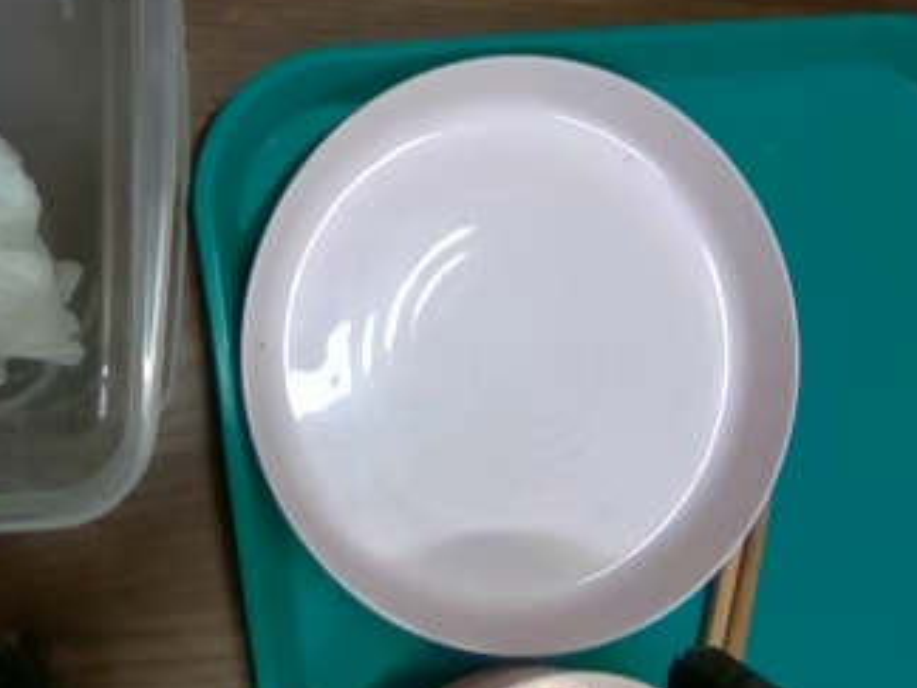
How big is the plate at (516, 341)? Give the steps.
Real span ≈ 18.6 cm
Opposite edges: (519, 58), (519, 655)
Span in pixels = 655 − 58 = 597 px
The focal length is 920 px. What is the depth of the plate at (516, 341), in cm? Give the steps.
Distance = focal length × real span ÷ span in pixels = 920 × 18.6 ÷ 597 = 28.7 cm
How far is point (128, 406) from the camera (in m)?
0.18
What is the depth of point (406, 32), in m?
0.30
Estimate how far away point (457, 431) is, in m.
0.30
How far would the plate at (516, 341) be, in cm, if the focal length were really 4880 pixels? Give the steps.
Distance = focal length × real span ÷ span in pixels = 4880 × 18.6 ÷ 597 = 152.0 cm
